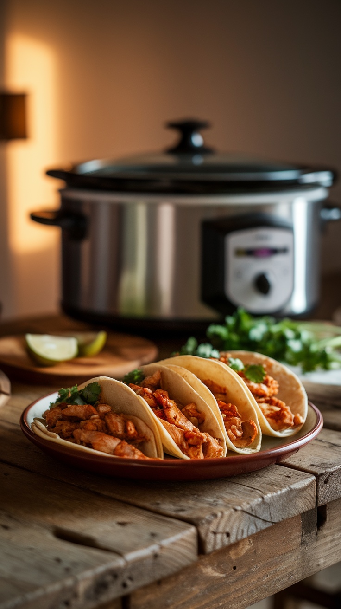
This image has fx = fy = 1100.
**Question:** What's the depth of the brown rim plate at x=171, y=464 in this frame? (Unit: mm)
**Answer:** The brown rim plate at x=171, y=464 is at a depth of 936 millimeters.

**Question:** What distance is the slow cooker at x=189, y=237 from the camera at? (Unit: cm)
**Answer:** The estimated depth of the slow cooker at x=189, y=237 from the camera is 143.0 centimeters.

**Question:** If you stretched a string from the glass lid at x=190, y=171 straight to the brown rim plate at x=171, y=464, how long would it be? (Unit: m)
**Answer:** Measured in 3D, the distance from the glass lid at x=190, y=171 to the brown rim plate at x=171, y=464 is 0.640 meters.

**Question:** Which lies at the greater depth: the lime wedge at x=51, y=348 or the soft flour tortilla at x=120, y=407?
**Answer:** Checking the lime wedge at x=51, y=348 against the soft flour tortilla at x=120, y=407, the farther from the camera turns out to be the lime wedge.

